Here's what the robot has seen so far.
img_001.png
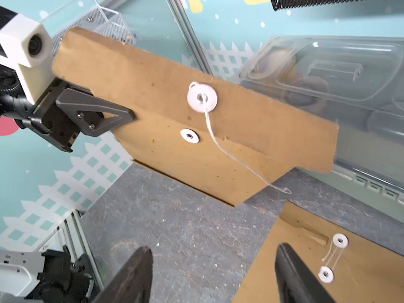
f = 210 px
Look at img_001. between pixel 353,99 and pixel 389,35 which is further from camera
pixel 389,35
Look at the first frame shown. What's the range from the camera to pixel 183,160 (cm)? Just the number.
30.4
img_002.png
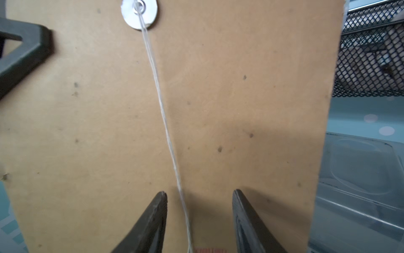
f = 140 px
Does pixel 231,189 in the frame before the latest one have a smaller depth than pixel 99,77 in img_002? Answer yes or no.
No.
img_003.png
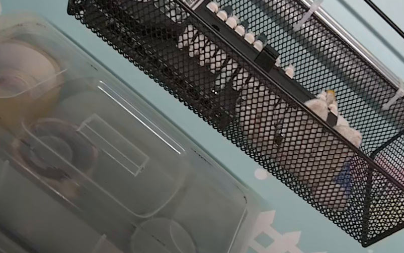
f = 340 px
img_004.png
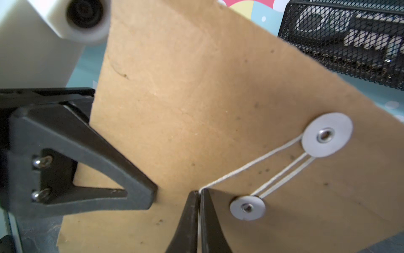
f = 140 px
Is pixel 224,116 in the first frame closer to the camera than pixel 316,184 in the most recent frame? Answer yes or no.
No.
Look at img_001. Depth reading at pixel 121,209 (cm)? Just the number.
70.7
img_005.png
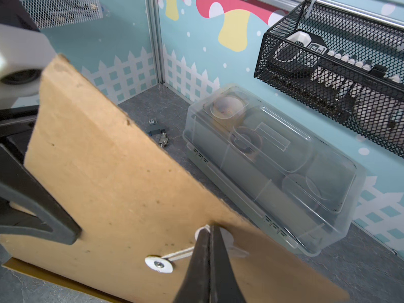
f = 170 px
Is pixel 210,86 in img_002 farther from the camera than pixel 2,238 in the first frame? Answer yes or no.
No.
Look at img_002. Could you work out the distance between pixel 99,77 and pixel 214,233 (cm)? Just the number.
14.7
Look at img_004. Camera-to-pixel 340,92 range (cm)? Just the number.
6.3
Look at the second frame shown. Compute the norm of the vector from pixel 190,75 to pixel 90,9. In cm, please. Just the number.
8.7
